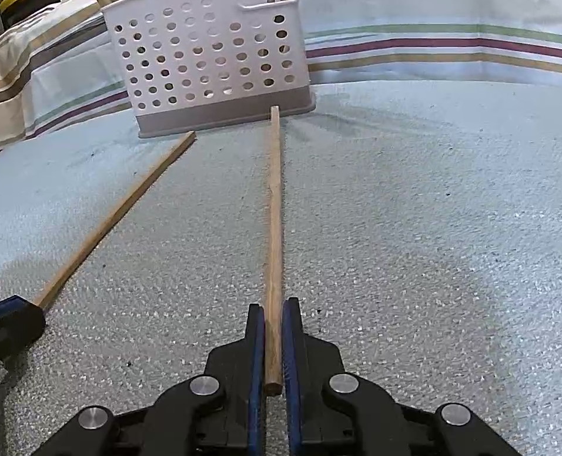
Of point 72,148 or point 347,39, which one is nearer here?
point 72,148

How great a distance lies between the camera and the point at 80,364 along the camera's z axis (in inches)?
4.93

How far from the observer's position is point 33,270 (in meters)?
0.183

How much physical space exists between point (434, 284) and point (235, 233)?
99mm

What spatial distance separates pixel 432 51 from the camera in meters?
0.409

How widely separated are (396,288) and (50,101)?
0.721m

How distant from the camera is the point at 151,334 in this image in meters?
0.135

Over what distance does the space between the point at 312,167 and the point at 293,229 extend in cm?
6.3

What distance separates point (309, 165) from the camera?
0.743 ft

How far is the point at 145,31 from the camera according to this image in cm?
27.7

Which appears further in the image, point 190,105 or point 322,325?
point 190,105

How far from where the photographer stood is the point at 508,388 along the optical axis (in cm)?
8.9

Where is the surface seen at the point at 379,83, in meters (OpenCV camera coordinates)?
(0.108, -0.157, 0.360)

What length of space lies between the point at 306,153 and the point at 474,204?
4.65 inches

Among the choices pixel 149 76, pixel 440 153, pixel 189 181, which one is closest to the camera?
pixel 440 153

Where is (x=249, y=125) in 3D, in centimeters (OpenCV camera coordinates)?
(-2.7, -9.0, 30.8)

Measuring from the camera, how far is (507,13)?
0.340 m

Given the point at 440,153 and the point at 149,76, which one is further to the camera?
the point at 149,76

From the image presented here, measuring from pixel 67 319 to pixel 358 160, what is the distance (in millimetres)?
190

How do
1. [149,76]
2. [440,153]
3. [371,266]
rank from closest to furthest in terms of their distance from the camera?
[371,266]
[440,153]
[149,76]

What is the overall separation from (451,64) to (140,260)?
1.482 ft

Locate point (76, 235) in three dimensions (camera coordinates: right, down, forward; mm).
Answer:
(-133, 5, 207)

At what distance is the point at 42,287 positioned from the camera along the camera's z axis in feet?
0.556
